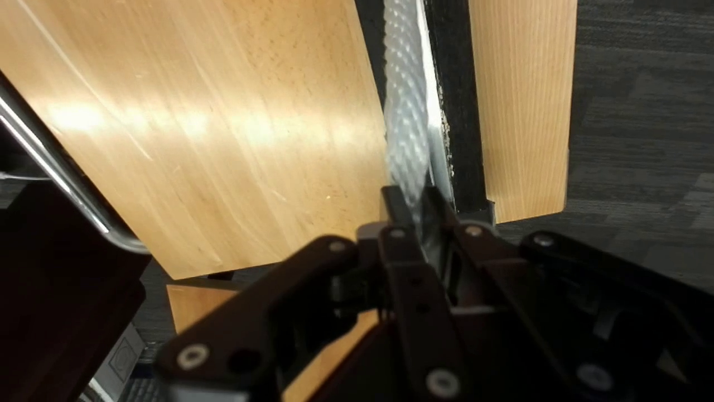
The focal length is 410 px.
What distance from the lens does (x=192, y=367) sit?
7.5 centimetres

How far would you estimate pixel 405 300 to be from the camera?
0.09m

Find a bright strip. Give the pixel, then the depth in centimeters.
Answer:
(438, 146), 31.1 centimeters

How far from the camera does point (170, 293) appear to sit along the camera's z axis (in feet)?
2.45

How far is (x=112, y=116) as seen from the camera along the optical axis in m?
0.36

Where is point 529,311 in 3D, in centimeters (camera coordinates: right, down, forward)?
(3.5, 2.2, 8.3)

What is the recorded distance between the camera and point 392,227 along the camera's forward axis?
0.13 meters

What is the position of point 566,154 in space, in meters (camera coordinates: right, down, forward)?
(0.192, -0.045, 0.380)

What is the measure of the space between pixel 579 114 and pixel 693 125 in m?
0.39

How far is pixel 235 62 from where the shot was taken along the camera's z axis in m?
0.33

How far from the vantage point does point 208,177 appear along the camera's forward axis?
40.1cm

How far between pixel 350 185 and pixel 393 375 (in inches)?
13.12

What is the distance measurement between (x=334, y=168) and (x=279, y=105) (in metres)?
0.08

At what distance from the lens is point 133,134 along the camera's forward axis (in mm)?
372

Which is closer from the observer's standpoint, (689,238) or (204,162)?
(204,162)

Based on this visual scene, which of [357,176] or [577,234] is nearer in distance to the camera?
[357,176]

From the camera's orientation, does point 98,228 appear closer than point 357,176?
No

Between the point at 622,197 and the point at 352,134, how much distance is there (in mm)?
1589
